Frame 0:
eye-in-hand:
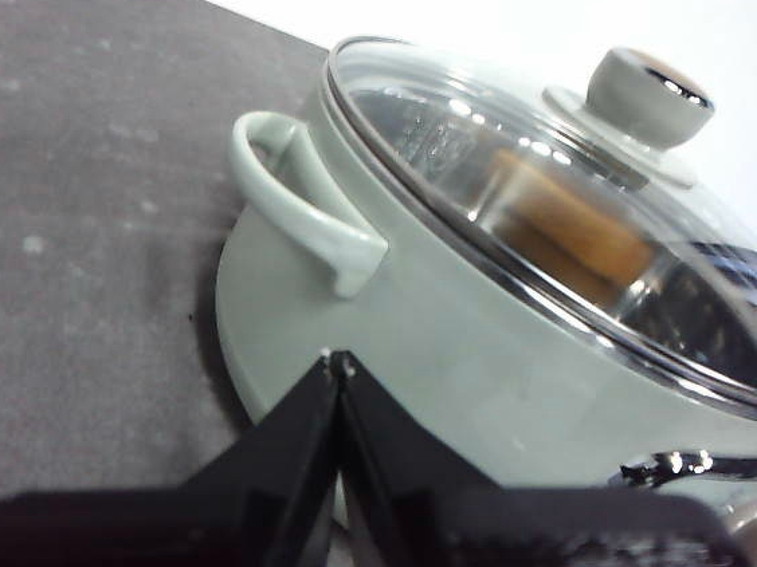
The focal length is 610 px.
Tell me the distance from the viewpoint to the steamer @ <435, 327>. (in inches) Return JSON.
{"estimate_in": 7.2}
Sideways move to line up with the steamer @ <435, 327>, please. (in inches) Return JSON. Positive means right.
{"right_in": 1.2}
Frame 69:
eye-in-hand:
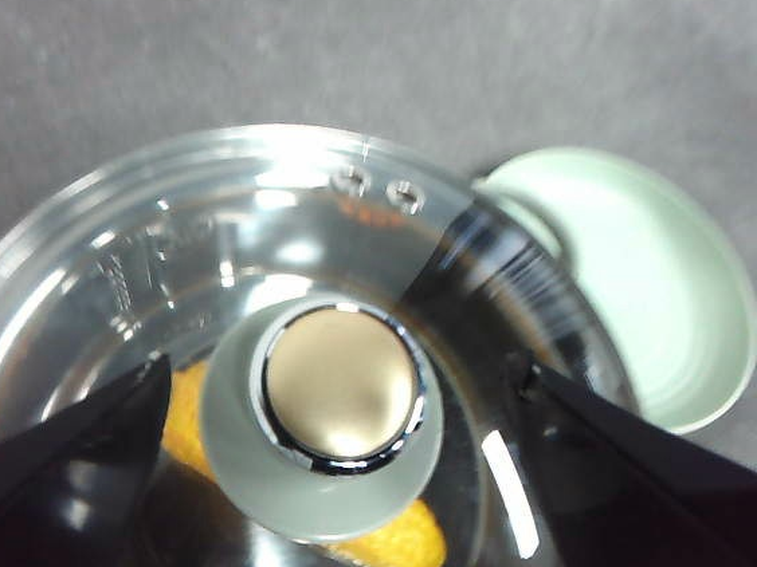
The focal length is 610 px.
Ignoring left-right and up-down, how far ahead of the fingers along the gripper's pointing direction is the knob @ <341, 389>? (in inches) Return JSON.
{"estimate_in": 0.7}
